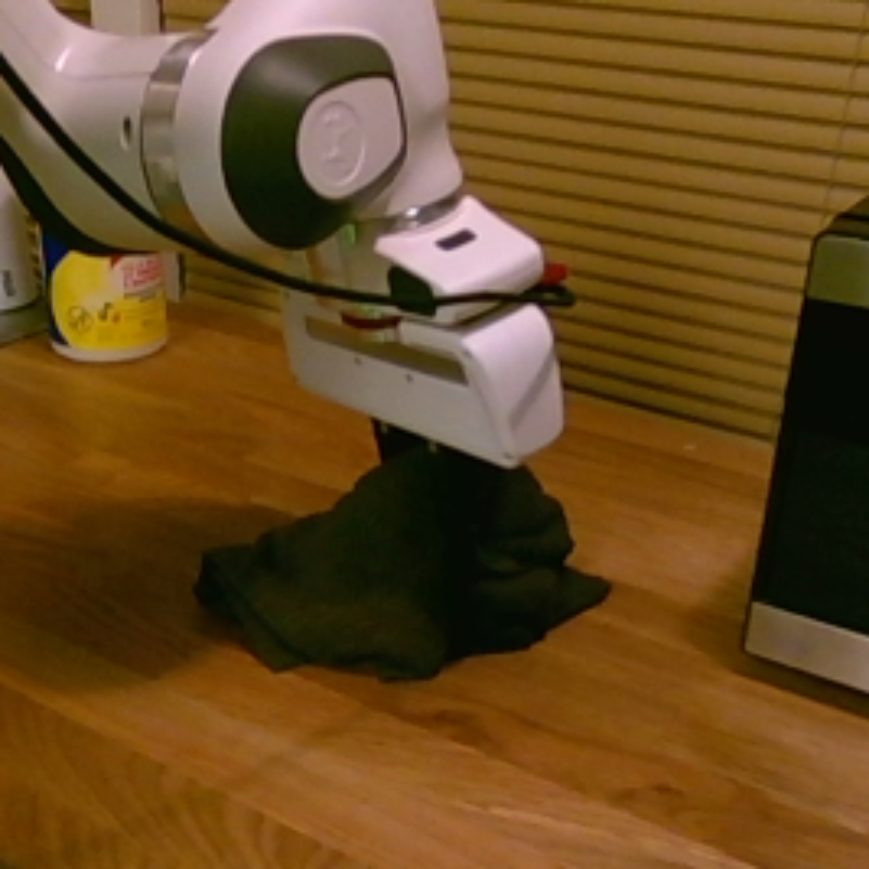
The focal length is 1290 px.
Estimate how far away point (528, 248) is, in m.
0.609
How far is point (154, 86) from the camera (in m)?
0.533
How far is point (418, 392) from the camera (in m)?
0.668
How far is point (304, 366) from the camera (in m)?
0.754
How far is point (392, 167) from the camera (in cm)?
56.3
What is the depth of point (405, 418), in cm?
69.0
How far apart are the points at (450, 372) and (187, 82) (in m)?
0.192
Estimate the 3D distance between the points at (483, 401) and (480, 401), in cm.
0.3
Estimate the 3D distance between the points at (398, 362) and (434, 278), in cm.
8.2
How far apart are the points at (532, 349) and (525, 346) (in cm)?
0.4
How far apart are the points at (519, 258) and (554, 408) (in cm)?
7.4
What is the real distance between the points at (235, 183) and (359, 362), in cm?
19.3
